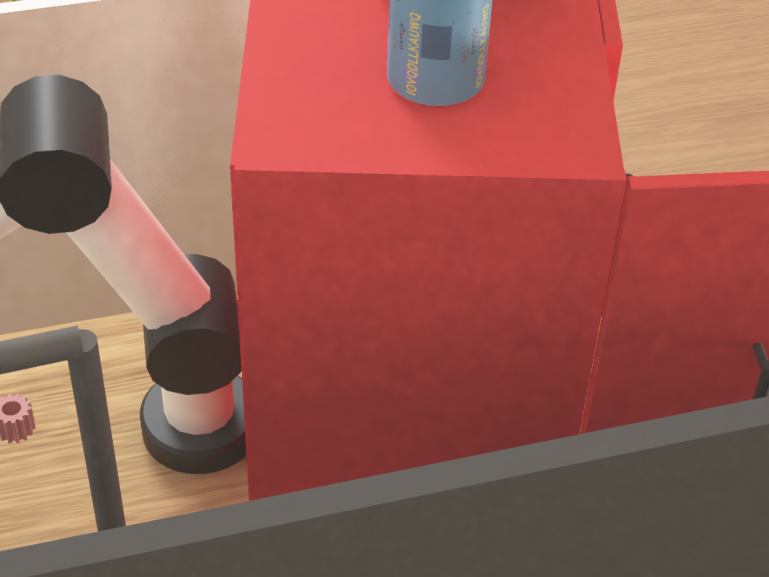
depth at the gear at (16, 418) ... 112 cm
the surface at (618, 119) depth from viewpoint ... 296 cm
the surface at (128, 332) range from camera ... 164 cm
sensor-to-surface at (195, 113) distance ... 195 cm
